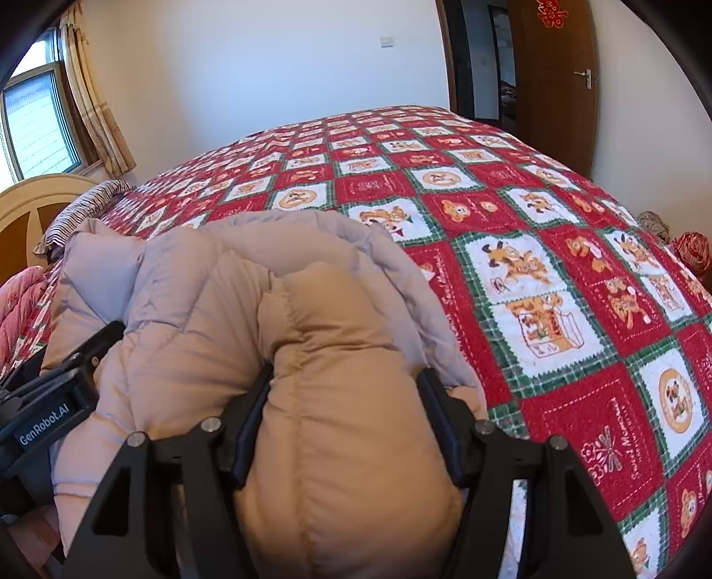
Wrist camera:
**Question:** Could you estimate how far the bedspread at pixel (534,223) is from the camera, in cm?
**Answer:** 22.7

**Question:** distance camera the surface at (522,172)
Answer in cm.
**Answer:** 31.1

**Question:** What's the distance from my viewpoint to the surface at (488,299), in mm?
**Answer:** 176

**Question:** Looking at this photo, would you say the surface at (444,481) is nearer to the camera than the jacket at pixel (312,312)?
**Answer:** Yes.

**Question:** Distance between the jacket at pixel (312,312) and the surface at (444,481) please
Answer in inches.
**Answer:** 2.8

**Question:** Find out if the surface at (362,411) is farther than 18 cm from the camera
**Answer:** No.

